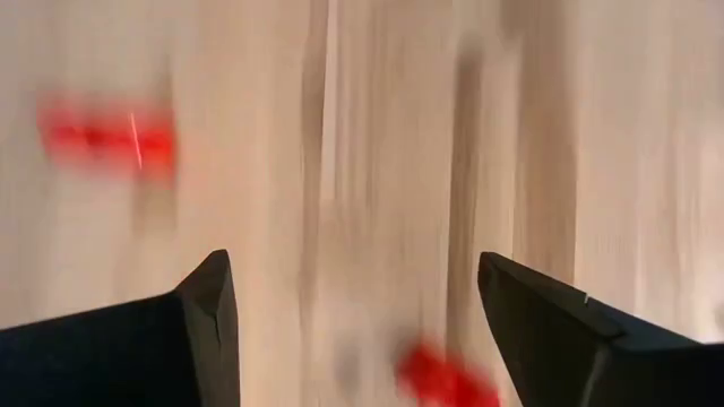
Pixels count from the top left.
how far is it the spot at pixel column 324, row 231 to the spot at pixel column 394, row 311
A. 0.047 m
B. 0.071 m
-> B. 0.071 m
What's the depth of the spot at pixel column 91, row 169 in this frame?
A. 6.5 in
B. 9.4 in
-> B. 9.4 in
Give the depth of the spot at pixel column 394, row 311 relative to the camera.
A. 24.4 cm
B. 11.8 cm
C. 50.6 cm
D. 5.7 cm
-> A. 24.4 cm
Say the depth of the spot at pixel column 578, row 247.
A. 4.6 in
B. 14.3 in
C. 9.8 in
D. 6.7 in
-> C. 9.8 in
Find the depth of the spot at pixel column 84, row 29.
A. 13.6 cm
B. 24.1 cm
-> B. 24.1 cm
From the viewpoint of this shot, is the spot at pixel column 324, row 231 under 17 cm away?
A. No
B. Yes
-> A. No
